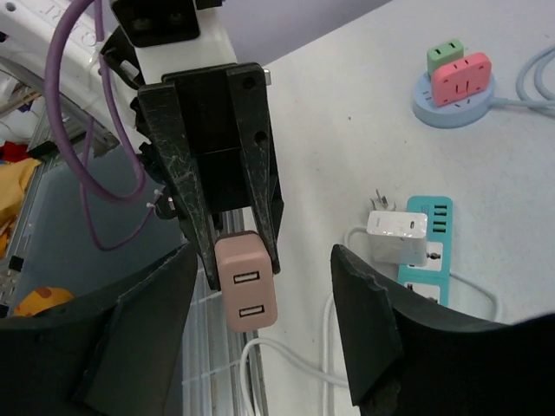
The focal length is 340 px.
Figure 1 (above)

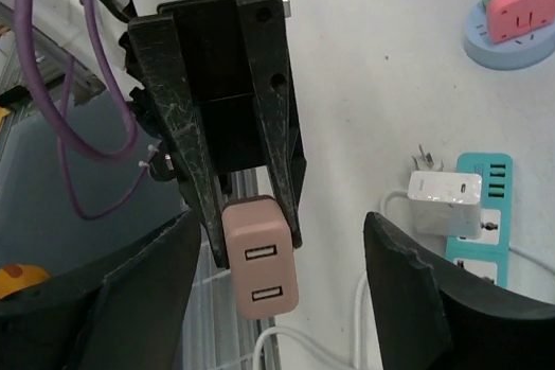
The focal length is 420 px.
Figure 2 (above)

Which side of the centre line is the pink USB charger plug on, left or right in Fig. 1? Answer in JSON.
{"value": "right"}
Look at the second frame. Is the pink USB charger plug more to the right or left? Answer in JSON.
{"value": "right"}
